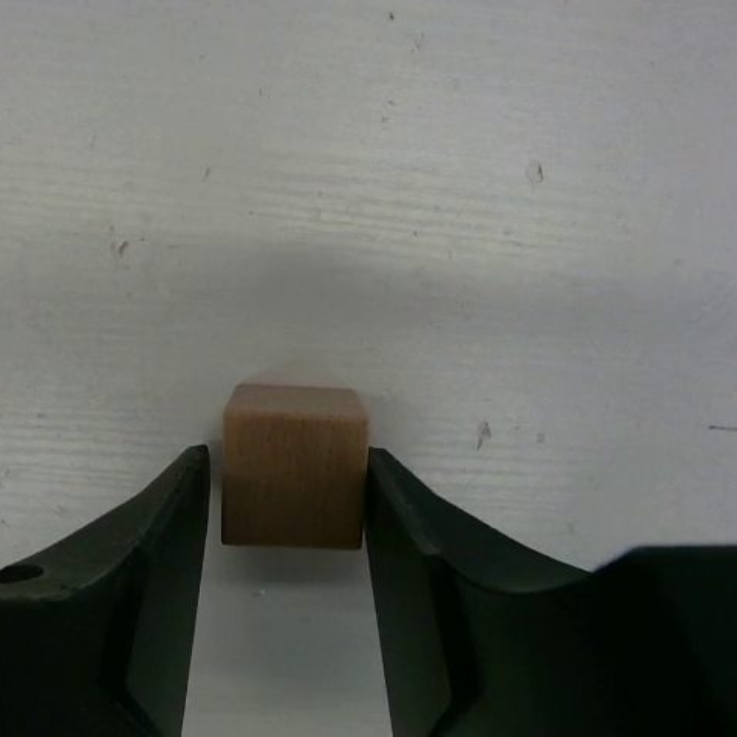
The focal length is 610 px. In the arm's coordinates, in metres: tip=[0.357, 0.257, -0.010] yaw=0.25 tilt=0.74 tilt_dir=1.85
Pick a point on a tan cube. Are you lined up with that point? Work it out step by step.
Tan cube: at (295, 441)
Going straight down, the gripper lands at: (290, 450)
Gap right in the image ≈ 0.002 m
Gap up in the image ≈ 0.008 m
Image right, in the arm's axes = (cos(yaw), sin(yaw)) = (cos(0.25), sin(0.25)) = (0.969, 0.247)
Image up, in the arm's axes = (-sin(yaw), cos(yaw)) = (-0.247, 0.969)
Move = gap right * image right + gap up * image up = 0.002 * (0.969, 0.247) + 0.008 * (-0.247, 0.969) = (0.000, 0.008) m
Goal = tip + move = (0.357, 0.257) + (0.000, 0.008) = (0.357, 0.265) m
Length of the move = sqrt(0.000^2 + 0.008^2) = 0.008 m
Lined up (within 0.02 m)? 0.008 < 0.02, so yes
